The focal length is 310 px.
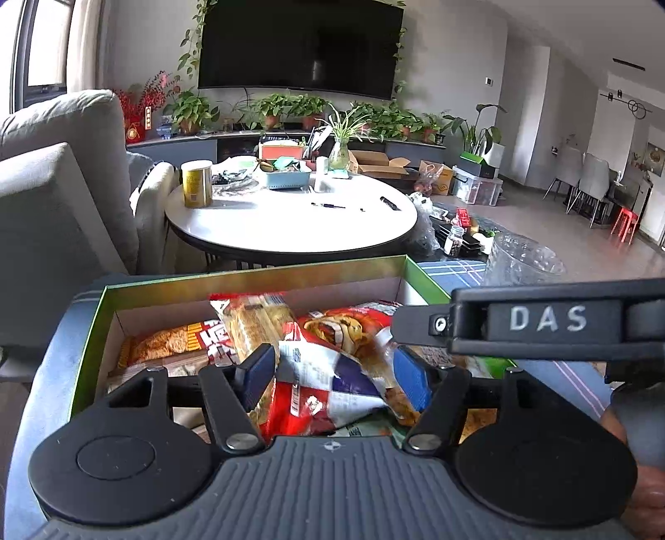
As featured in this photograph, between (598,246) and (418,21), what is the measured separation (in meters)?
2.886

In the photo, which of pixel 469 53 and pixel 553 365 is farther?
pixel 469 53

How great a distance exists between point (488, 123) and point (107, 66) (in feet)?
11.517

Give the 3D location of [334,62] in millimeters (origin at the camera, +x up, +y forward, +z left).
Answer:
(1685, 2019, -19)

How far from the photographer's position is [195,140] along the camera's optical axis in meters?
1.849

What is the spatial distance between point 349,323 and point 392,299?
9.6 centimetres

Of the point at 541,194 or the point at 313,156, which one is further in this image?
the point at 541,194

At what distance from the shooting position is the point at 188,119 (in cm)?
176.7

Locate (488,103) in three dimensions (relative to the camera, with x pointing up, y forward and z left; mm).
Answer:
(1909, 2694, -1707)

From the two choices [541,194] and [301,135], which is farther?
[541,194]

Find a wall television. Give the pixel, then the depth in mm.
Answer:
(299,45), 1855 mm

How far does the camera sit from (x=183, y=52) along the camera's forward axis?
5.217 ft

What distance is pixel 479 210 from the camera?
2.416 metres

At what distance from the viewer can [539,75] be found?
8.930ft

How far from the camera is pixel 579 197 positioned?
10.501 ft

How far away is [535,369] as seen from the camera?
0.854 feet

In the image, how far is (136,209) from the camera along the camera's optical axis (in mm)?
583

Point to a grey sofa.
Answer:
[50,199]

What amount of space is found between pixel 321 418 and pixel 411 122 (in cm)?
267.6
